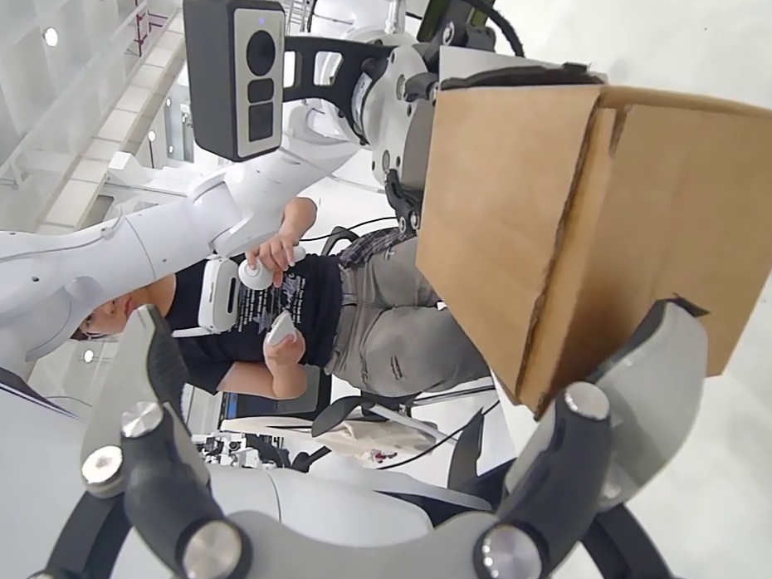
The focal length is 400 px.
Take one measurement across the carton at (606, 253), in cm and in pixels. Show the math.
Physical size ≈ 11.7 cm
Edge pixels: (420, 228), (768, 276)
Apparent size = √((768 − 420)² + (276 − 228)²) = 351 px
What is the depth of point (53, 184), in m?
4.32
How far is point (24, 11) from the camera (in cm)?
380.2
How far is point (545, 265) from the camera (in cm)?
9.9
